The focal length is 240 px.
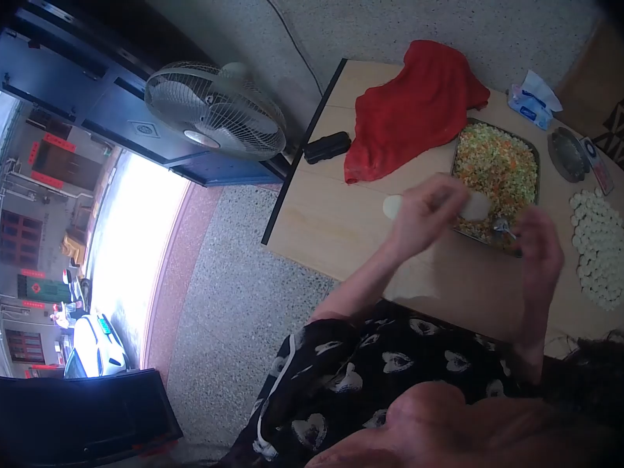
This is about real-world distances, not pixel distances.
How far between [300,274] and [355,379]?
3.434 ft

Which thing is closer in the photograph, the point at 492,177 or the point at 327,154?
the point at 492,177

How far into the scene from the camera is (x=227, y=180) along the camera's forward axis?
1.48m

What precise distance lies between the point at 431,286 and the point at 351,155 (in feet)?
1.02

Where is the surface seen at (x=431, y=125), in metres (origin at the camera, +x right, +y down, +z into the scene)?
(0.243, -0.220, 0.407)

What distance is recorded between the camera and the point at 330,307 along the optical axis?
383mm

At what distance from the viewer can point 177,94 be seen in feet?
1.42

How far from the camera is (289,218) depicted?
0.52 metres

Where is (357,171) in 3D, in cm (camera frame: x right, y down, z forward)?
(9.4, -12.8, 47.4)

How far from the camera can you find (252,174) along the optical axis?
51.98 inches

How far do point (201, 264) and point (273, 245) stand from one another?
121.6 centimetres

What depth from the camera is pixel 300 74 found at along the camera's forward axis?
2.306ft

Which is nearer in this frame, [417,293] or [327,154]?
[417,293]

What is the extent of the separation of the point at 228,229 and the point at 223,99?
1.07m

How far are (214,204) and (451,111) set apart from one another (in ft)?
4.92

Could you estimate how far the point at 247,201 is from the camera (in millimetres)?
1462

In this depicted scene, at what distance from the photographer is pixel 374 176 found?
0.47 meters

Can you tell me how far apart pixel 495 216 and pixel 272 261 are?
1.15m

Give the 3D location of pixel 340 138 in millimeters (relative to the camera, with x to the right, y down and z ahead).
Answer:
(63, -211, 497)

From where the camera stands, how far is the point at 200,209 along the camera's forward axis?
1.59 meters
